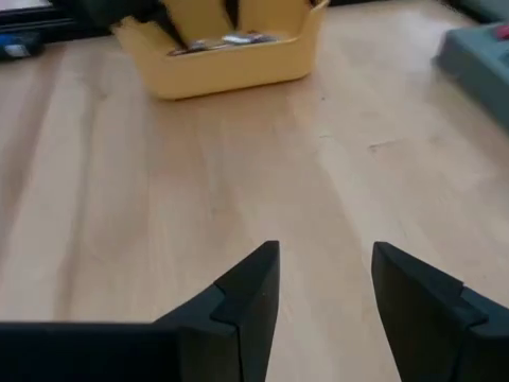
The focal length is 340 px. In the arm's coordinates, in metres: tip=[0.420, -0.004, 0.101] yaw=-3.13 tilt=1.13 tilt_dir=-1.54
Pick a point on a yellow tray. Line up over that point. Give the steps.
Yellow tray: pixel (231, 68)
Going straight down, the gripper lands at: (324, 363)
Offset right in the picture ≈ -0.074 m
Offset up in the picture ≈ 0.251 m
Picture right, in the arm's axes = (cos(yaw), sin(yaw)) = (cos(-3.13), sin(-3.13)) = (-1.000, -0.012)
Picture up, in the arm's axes = (-sin(yaw), cos(yaw)) = (0.012, -1.000)
Move = offset right · picture right + offset up · picture up = -0.074 · (-1.000, -0.012) + 0.251 · (0.012, -1.000) = (0.077, -0.250) m
Target = tip + move = (0.420, -0.004) + (0.077, -0.250) = (0.497, -0.254) m
Distance to move = √(0.077² + (-0.250)²) = 0.262 m
Lined up before the move (within 0.02 m)? 0.262 ≥ 0.02, so no
